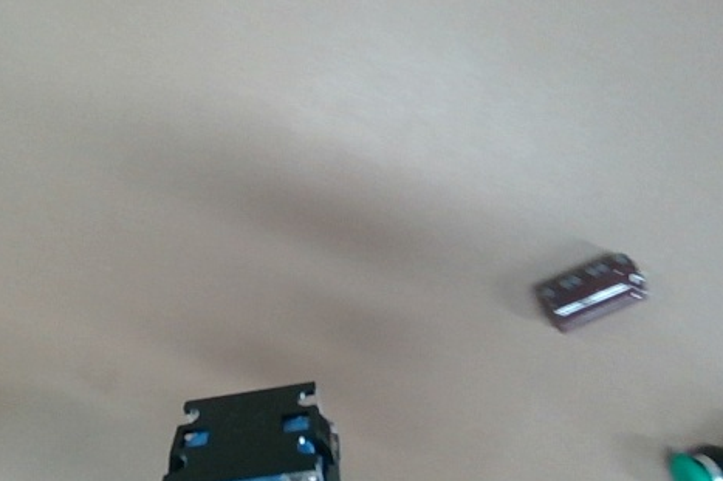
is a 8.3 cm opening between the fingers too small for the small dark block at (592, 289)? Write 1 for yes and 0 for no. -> 0
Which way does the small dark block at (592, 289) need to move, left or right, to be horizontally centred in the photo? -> Left.
